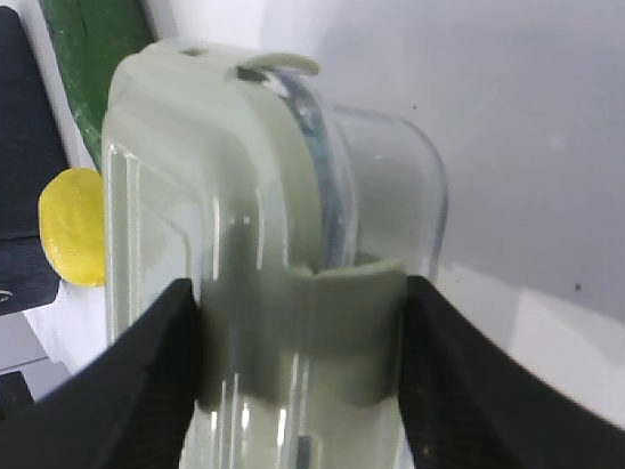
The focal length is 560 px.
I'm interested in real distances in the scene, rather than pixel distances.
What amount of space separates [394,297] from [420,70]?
2.63 inches

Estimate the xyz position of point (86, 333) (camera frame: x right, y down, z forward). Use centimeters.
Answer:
(-18.0, 7.9, 45.1)

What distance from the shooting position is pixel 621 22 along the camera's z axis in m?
0.101

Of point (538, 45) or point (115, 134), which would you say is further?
point (115, 134)

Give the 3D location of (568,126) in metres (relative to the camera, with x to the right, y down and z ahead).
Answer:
(0.052, -0.022, 0.113)

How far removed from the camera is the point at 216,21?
21.7 centimetres

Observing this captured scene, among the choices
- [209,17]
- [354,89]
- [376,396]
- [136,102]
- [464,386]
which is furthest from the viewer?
[209,17]

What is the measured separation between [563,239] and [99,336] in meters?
0.374

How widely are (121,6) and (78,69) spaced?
36 mm

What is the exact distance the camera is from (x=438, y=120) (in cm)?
14.0

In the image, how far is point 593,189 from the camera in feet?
0.366

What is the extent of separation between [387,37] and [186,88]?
62 mm

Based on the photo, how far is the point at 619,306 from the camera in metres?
0.111

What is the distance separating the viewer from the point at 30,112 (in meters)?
0.417

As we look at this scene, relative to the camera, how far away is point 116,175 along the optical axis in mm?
149

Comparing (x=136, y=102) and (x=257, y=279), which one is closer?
(x=257, y=279)

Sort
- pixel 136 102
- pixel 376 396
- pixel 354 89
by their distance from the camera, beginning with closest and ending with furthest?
pixel 376 396 < pixel 136 102 < pixel 354 89

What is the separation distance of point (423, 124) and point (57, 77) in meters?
0.353

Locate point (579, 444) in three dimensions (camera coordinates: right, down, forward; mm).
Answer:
(30, 24, 66)

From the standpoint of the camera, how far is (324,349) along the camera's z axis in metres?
0.098

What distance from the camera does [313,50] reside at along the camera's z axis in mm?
174

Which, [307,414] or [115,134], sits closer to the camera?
[307,414]

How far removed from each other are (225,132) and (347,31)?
0.076 meters
